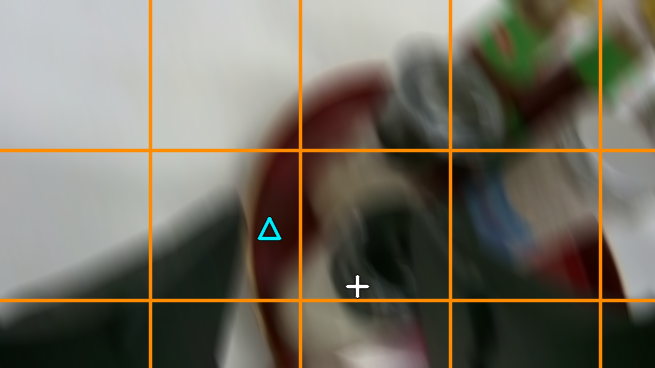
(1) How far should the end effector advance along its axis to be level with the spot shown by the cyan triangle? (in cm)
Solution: Around 8.9 cm forward.
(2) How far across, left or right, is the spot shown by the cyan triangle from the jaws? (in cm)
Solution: Looks like 4.0 cm left.
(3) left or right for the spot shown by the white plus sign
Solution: From what I can see, right.
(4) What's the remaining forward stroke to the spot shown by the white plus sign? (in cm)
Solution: 1.1 cm more.
